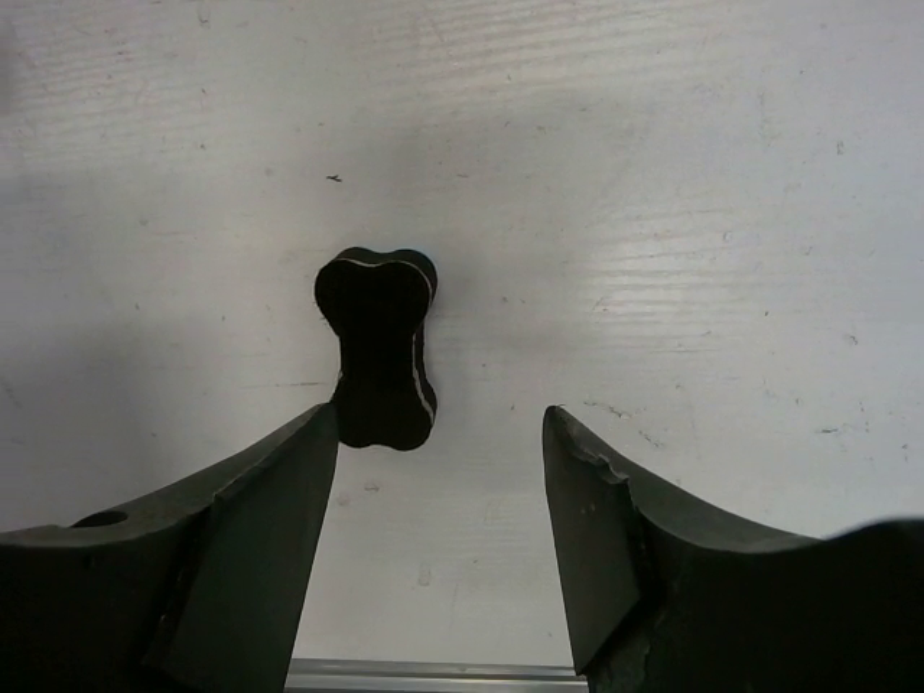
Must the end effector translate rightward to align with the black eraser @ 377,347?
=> no
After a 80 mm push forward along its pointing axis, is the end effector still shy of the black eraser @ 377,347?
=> no
